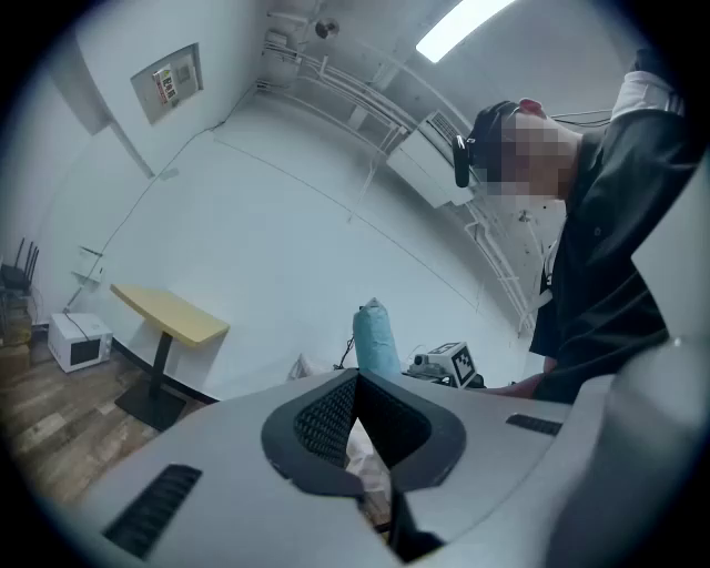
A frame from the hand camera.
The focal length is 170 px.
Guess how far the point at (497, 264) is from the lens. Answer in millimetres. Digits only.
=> 2078
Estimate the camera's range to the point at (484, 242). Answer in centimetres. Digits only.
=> 191
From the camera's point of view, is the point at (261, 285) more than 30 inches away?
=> yes
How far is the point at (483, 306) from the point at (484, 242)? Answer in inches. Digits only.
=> 48
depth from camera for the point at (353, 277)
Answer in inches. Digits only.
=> 61
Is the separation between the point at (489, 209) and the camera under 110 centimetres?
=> no
